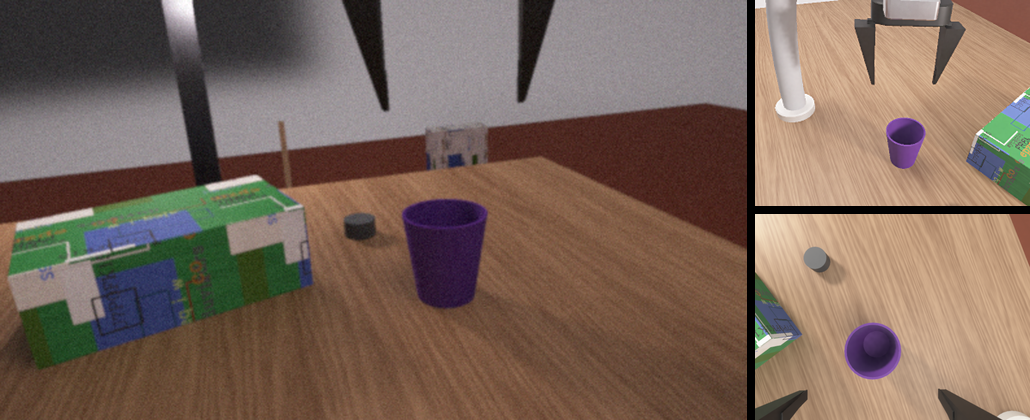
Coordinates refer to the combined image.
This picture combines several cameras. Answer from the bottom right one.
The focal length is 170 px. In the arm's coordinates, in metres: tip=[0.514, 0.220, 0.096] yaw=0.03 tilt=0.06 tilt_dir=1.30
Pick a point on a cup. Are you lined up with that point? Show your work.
Cup: pixel (872, 351)
Going straight down, the gripper lands at: (881, 354)
Offset right in the picture ≈ -0.014 m
Offset up in the picture ≈ 0.006 m
Picture right, in the arm's axes = (cos(yaw), sin(yaw)) = (cos(0.03), sin(0.03)) = (1.000, 0.030)
Picture up, in the arm's axes = (-sin(yaw), cos(yaw)) = (-0.030, 1.000)
Move = offset right · picture right + offset up · picture up = -0.014 · (1.000, 0.030) + 0.006 · (-0.030, 1.000) = (-0.014, 0.006) m
Goal = tip + move = (0.514, 0.220) + (-0.014, 0.006) = (0.500, 0.226) m
Distance to move = √((-0.014)² + 0.006²) = 0.015 m
Lined up (within 0.02 m)? 0.015 < 0.02, so yes
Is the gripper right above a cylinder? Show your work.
Cylinder: pixel (817, 259)
Going straight down, the gripper lands at: (881, 354)
Offset right in the picture ≈ -0.107 m
Offset up in the picture ≈ 0.163 m
Picture right, in the arm's axes = (cos(yaw), sin(yaw)) = (cos(0.03), sin(0.03)) = (1.000, 0.030)
Picture up, in the arm's axes = (-sin(yaw), cos(yaw)) = (-0.030, 1.000)
Move = offset right · picture right + offset up · picture up = -0.107 · (1.000, 0.030) + 0.163 · (-0.030, 1.000) = (-0.112, 0.160) m
Goal = tip + move = (0.514, 0.220) + (-0.112, 0.160) = (0.402, 0.380) m
Distance to move = √((-0.112)² + 0.160²) = 0.195 m
Lined up (within 0.02 m)? 0.195 ≥ 0.02, so no
